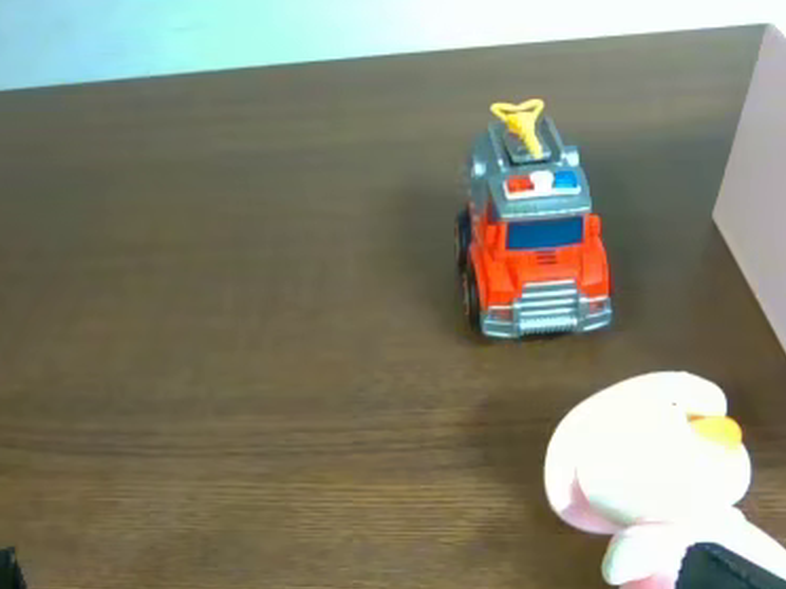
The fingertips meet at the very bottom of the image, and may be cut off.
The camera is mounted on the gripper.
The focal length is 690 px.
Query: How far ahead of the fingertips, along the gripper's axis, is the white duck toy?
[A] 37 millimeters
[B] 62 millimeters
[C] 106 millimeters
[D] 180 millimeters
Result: [C]
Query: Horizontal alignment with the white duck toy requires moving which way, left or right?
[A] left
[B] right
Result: [B]
